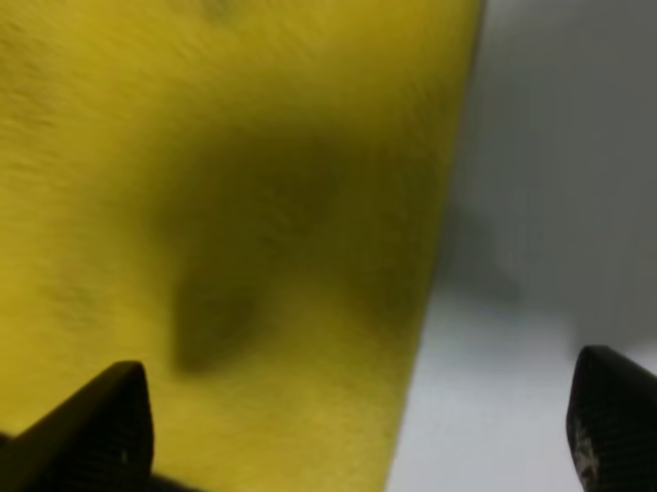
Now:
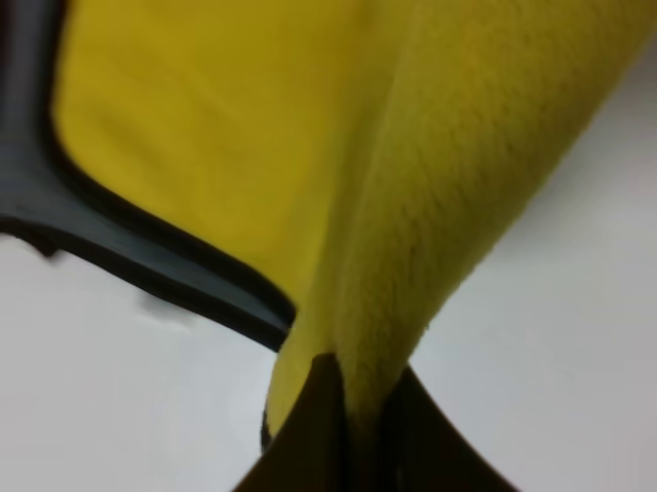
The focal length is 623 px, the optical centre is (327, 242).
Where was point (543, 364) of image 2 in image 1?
out of view
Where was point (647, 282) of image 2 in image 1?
out of view
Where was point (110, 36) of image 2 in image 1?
out of view
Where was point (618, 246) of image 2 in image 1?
out of view
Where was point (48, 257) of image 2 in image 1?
out of view
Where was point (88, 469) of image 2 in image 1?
out of view
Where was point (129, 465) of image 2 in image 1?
out of view
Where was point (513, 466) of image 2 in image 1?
out of view
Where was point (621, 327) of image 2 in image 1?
out of view
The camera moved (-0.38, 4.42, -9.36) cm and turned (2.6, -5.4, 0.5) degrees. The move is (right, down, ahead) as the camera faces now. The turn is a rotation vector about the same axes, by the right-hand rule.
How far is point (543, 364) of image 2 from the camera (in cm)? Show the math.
Same point in image 1: out of view, so can't triangulate
Estimated depth ≈ 23.9 cm
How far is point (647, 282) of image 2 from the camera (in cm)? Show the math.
Same point in image 1: out of view, so can't triangulate
Estimated depth ≈ 22.6 cm
